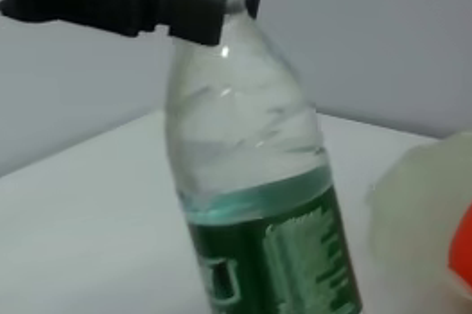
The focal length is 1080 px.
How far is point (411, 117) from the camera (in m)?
0.826
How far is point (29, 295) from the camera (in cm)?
73.7
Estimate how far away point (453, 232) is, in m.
0.611
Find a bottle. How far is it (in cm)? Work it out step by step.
Location: (244, 140)
Edges: (182, 200), (327, 160)
Apparent size = √((327 - 182)² + (200 - 160)²) = 150 px
Actual size ≈ 6.0 cm
Distance from the camera = focal length · actual size / apparent size = 1080 · 6.0 / 150 = 43.2 cm
